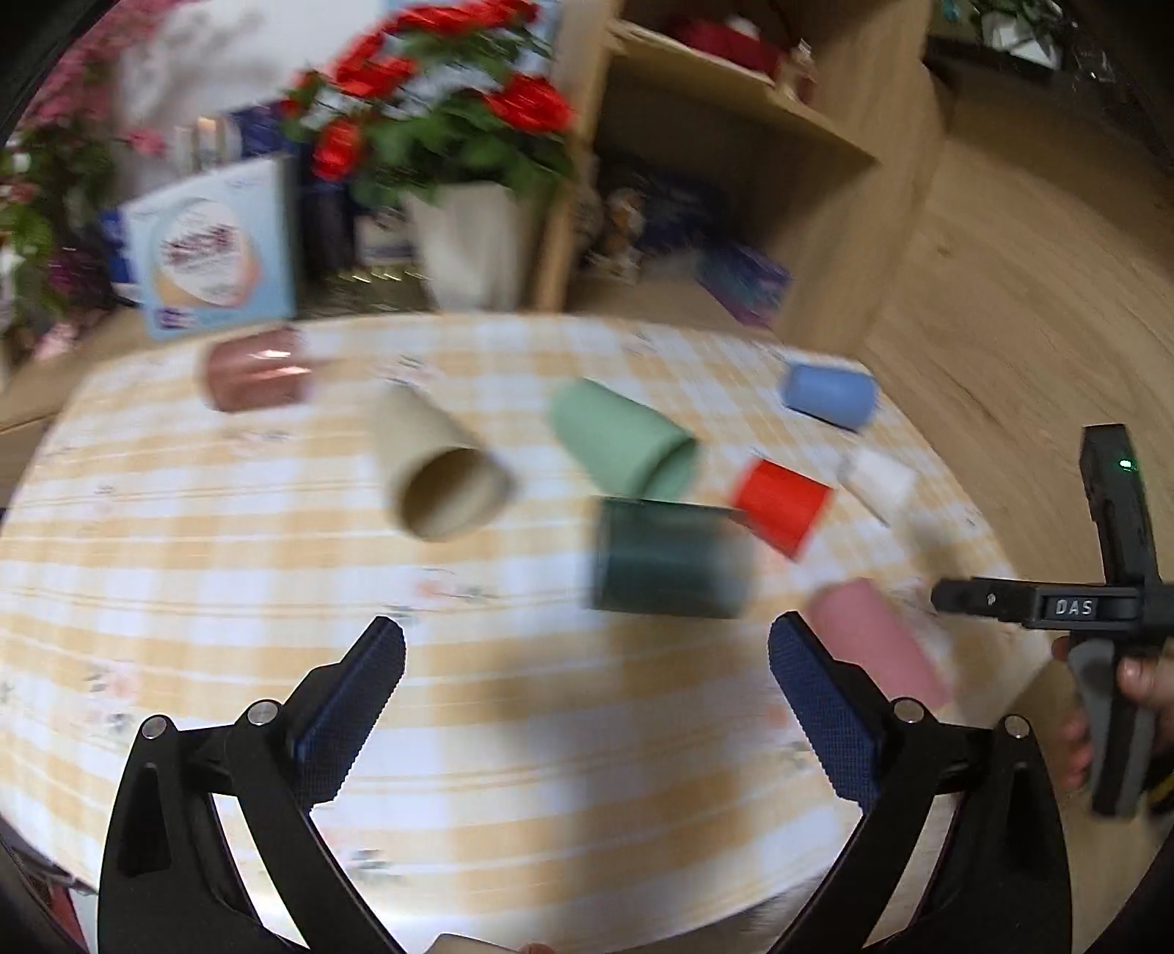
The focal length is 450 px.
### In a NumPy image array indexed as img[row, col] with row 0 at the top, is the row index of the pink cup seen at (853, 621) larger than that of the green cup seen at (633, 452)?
yes

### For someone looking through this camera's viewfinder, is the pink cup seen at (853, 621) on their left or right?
right

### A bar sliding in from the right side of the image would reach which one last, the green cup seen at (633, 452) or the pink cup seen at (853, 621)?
the green cup

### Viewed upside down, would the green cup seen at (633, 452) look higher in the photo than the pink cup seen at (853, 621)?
no

